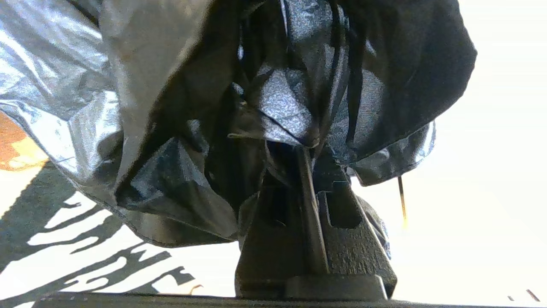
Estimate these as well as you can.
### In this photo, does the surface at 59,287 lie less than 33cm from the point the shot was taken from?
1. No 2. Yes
1.

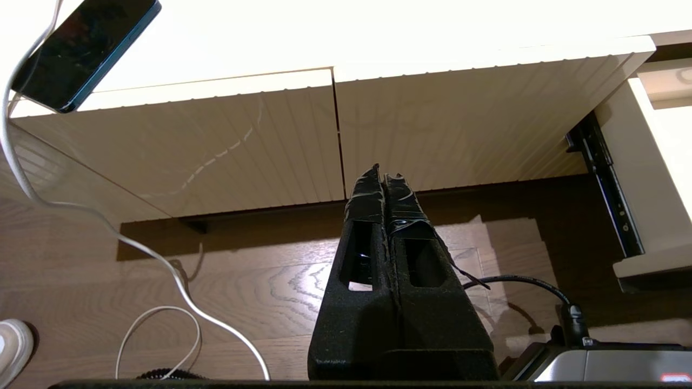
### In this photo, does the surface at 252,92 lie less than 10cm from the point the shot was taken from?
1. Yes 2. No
2.

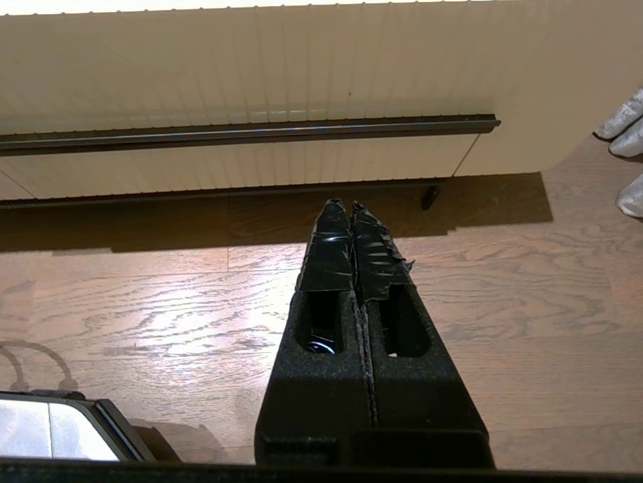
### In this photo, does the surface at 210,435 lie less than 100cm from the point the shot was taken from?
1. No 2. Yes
2.

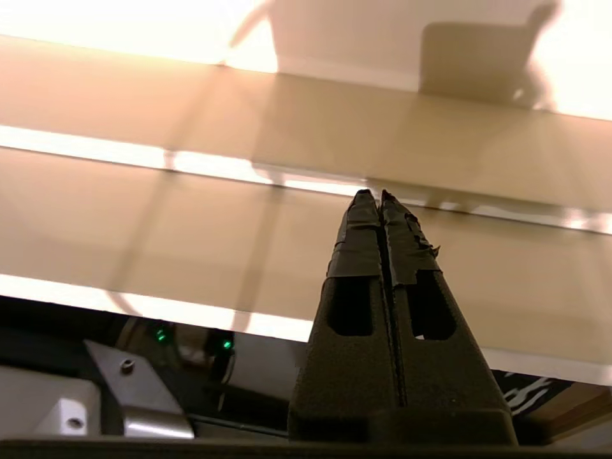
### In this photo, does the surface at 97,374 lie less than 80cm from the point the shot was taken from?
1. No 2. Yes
2.

